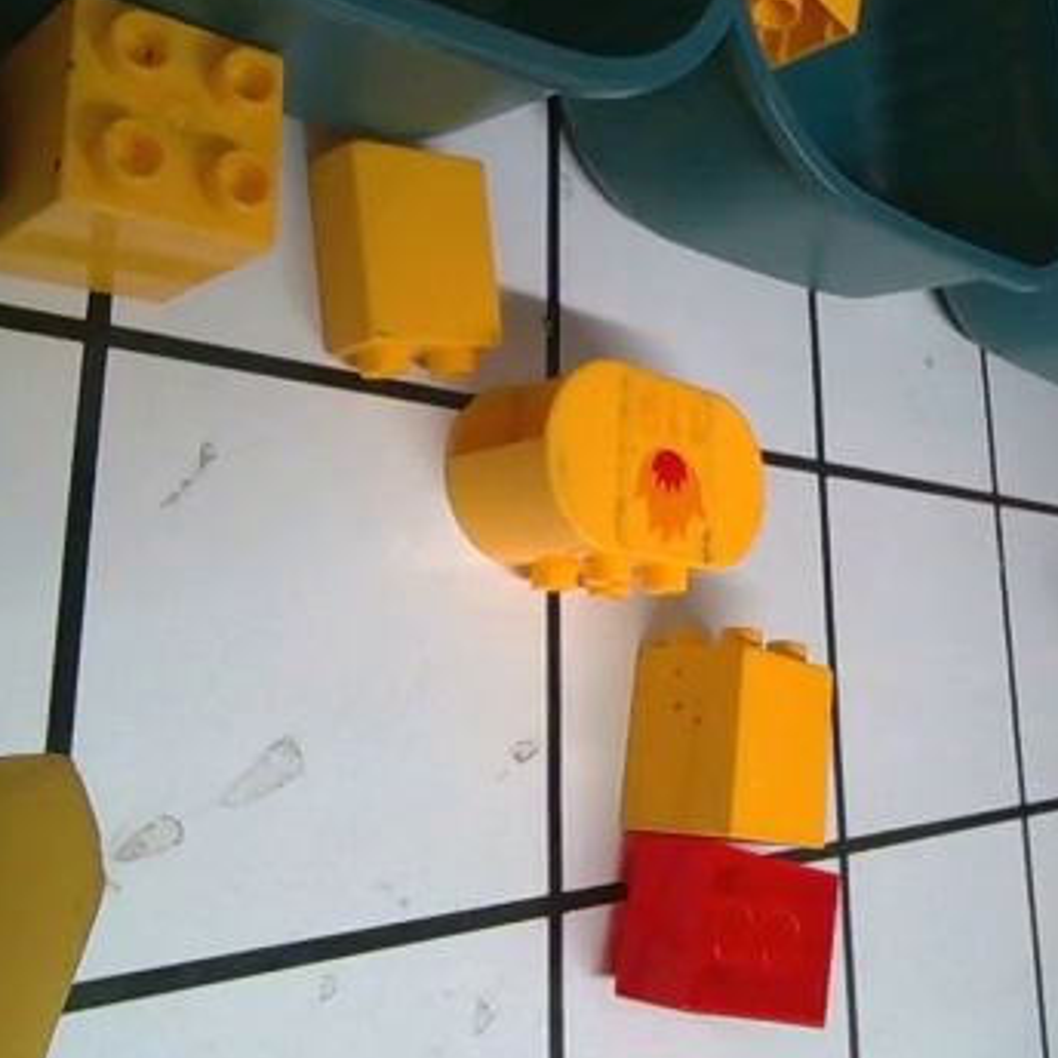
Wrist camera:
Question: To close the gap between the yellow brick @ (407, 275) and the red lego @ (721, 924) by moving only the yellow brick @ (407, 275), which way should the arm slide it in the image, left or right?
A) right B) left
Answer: A

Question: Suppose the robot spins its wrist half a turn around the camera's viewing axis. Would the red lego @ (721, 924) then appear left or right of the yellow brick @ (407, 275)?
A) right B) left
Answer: B

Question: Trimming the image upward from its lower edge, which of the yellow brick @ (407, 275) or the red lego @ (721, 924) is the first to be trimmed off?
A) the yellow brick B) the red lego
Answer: B

